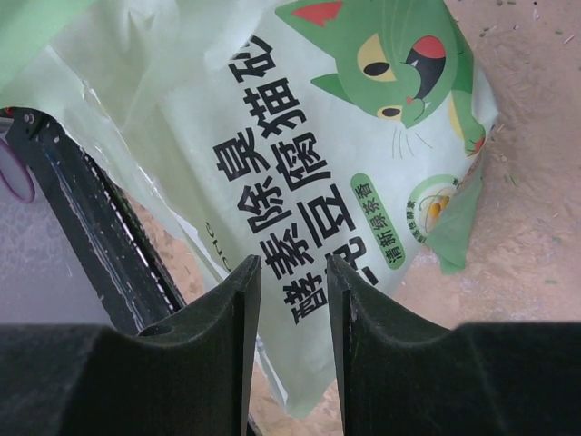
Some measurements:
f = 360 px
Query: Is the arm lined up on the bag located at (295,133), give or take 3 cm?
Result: Yes.
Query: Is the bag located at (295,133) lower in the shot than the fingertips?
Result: No.
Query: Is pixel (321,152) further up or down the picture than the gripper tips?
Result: Up.
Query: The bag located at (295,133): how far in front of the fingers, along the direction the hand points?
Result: 2.6 in.
